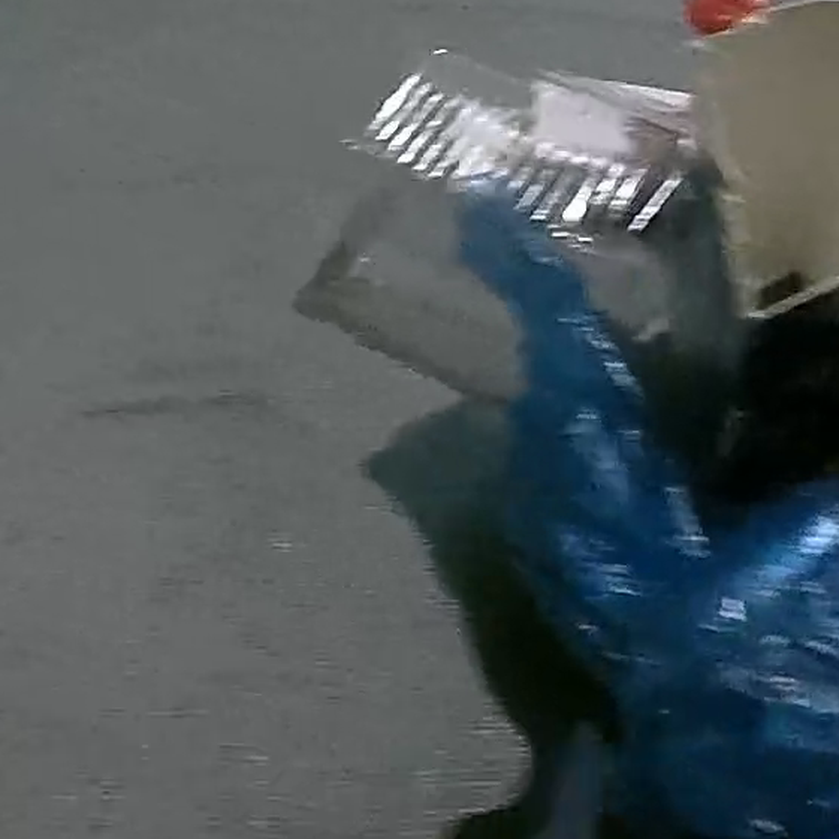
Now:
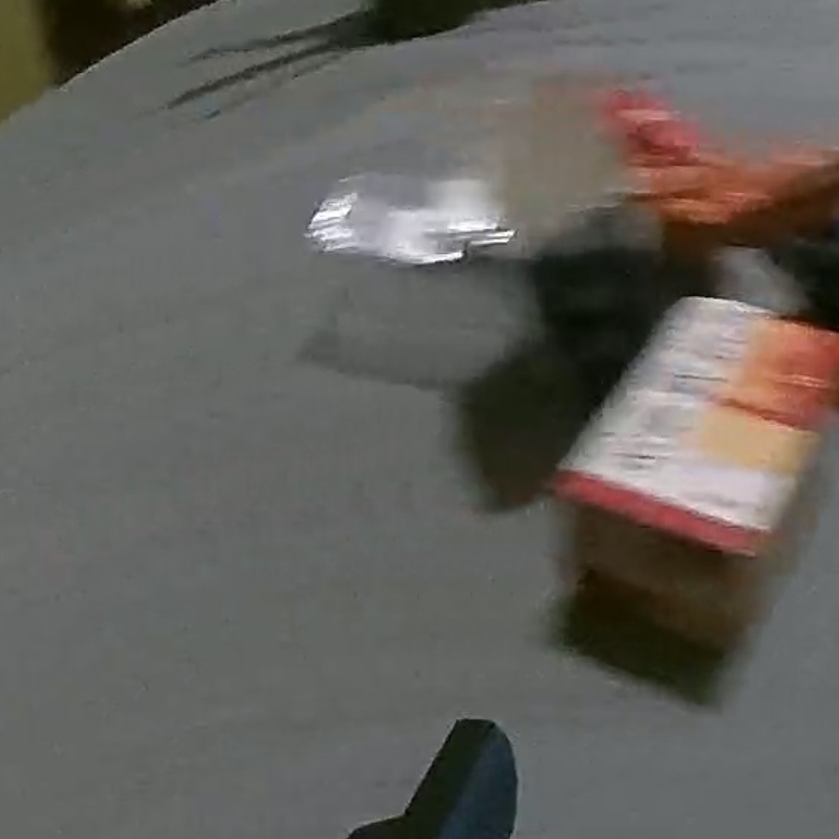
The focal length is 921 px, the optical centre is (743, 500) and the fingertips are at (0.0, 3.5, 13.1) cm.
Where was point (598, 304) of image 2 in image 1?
[817, 383]
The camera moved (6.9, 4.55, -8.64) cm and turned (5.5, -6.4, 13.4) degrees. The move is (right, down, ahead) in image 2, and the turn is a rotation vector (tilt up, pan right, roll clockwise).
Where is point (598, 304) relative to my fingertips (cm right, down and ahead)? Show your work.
Match in image 1: (817, 383)
Lens distortion: small
With the camera's turn undone = (817, 383) rotated by (-5.5, 6.4, -13.4) degrees = (901, 444)
Disparity in x = 901 − 598 = 303 px
Pixels from centre = 901 − 743 = 158 px
Depth = (focal length × move right − pixels from centre × move ahead) / disparity = (921 × 6.9 − 158 × (-8.64)) / 303 = (6354.9 − (-1365.12)) / 303 = 7720.02 / 303 = 25.5 cm
Right of the camera ≈ -4.1 cm
Down from the camera ≈ -5.6 cm
From the fingertips = (right, down, depth) − fingertips = (-4.1, -5.6, 25.5) − (0.0, 3.5, 13.1) = (-4.1, -9.1, 12.4) cm
Between the fingers? no
